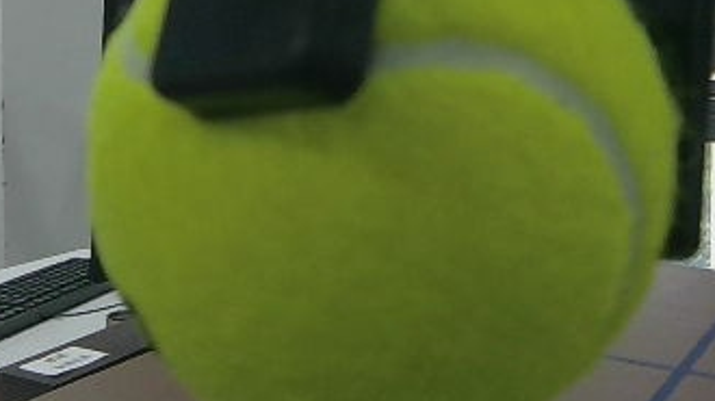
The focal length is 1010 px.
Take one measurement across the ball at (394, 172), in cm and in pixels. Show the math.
Actual span ~ 7.8 cm
Edges: (114, 279), (659, 73)
Apparent span = sqrt((659 - 114)**2 + (279 - 73)**2) = 583 px
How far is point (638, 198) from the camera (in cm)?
12.8
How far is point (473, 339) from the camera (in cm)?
12.3
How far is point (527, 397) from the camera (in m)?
0.13
